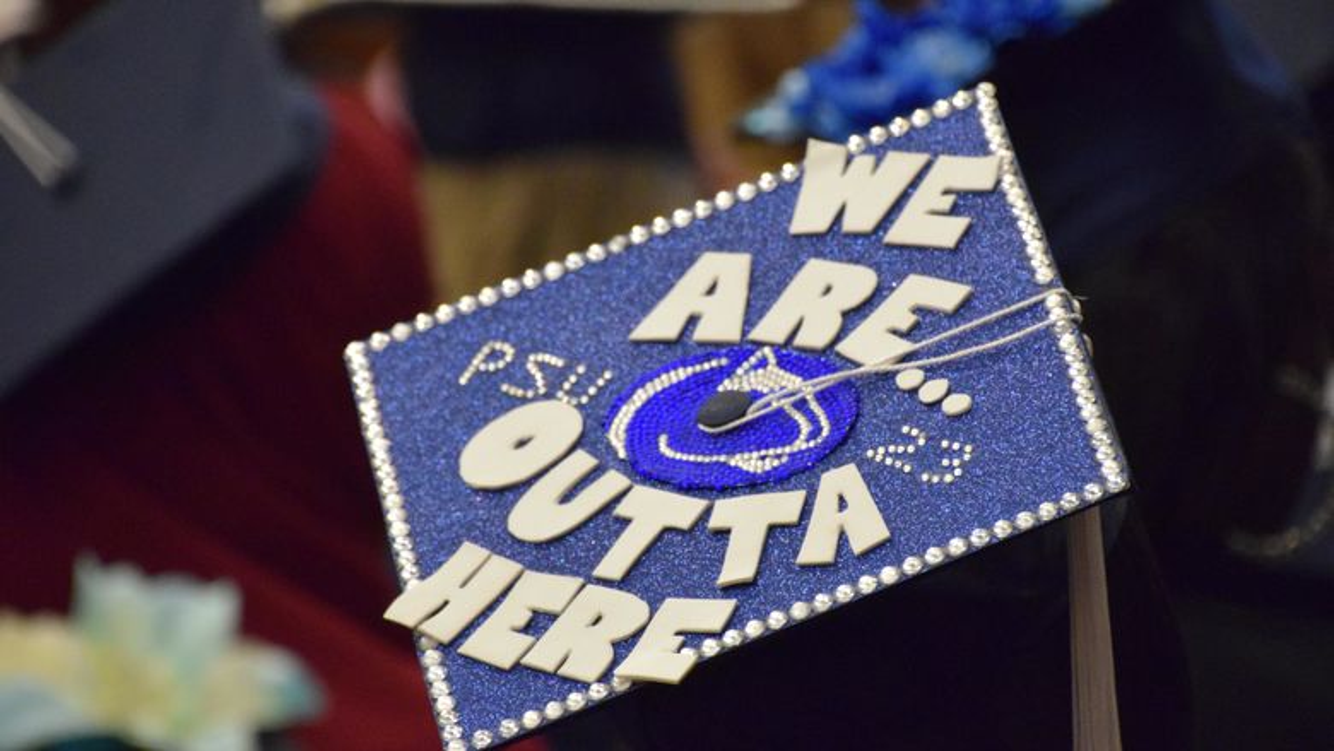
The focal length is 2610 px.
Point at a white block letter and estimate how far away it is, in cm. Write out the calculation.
Pixel: (850, 187)
Endpoints: (792, 211), (929, 159)
Span in the image = √((929 - 792)² + (211 - 159)²) = 147 px
Physical span ≈ 5.1 cm
Distance from the camera = focal length × physical span / span in the image = 2610 × 5.1 / 147 = 90.6 cm
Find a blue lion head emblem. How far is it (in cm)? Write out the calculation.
Pixel: (737, 450)
Endpoints: (606, 431), (855, 406)
Span in the image = √((855 - 606)² + (431 - 406)²) = 250 px
Physical span ≈ 8.6 cm
Distance from the camera = focal length × physical span / span in the image = 2610 × 8.6 / 250 = 89.8 cm
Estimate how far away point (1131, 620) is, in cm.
91.4
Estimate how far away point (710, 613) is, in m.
0.850
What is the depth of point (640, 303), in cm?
92.4
